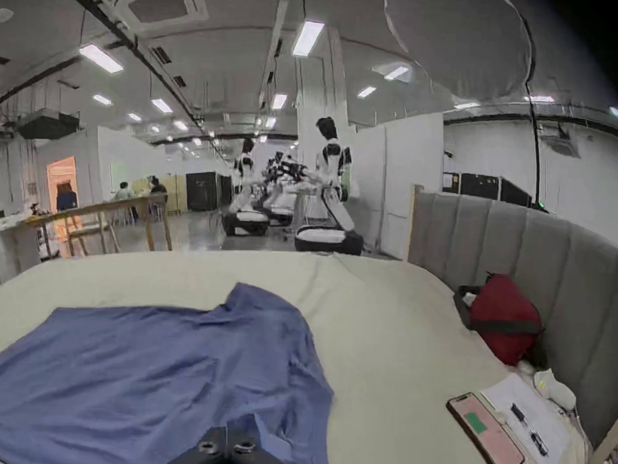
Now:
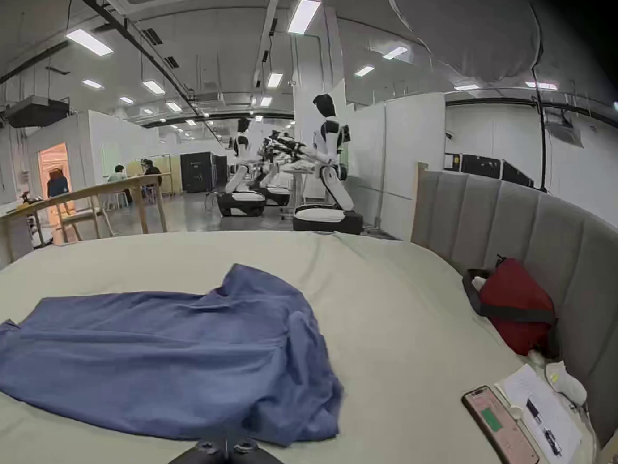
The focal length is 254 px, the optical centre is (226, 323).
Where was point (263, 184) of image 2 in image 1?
[267, 205]
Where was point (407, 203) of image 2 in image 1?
[404, 223]
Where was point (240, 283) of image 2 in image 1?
[242, 299]
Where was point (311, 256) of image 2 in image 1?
[310, 275]
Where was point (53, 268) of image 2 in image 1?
[65, 280]
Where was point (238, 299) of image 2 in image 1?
[240, 315]
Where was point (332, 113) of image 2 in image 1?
[334, 136]
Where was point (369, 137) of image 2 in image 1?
[370, 158]
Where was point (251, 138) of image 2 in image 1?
[255, 158]
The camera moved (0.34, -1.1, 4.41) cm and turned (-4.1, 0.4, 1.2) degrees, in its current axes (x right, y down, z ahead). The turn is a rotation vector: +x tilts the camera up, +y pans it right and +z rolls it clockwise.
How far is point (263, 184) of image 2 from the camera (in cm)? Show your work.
In image 1: (267, 205)
Lens distortion: too large to triangulate
Depth by eye ~ 432.0 cm
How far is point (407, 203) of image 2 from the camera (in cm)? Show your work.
In image 1: (404, 223)
Lens distortion: too large to triangulate
Depth by eye ~ 213.7 cm
